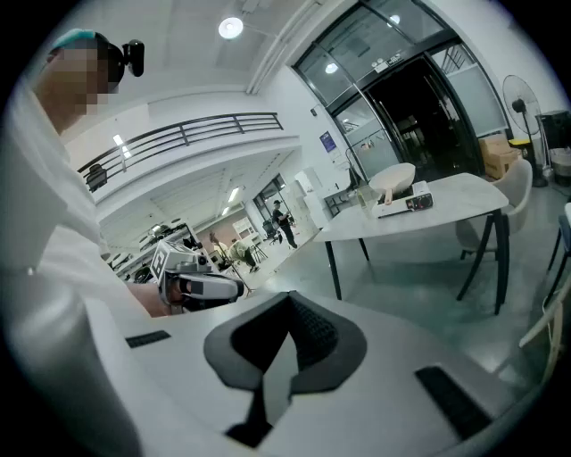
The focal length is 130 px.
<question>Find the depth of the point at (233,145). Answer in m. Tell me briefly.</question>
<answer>In this image, the depth of the point at (233,145) is roughly 2.486 m.</answer>
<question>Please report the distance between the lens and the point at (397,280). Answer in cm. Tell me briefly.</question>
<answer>Measured from the camera, the point at (397,280) is 104.0 cm away.</answer>
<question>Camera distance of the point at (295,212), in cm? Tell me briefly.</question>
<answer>The point at (295,212) has a depth from the camera of 409.7 cm.</answer>
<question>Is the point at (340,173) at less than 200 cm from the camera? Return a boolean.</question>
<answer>False</answer>
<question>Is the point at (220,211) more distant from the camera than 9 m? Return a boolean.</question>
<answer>False</answer>
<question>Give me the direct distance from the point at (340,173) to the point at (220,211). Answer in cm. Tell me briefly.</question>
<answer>Straight-line distance, the point at (340,173) to the point at (220,211): 424.2 cm.</answer>
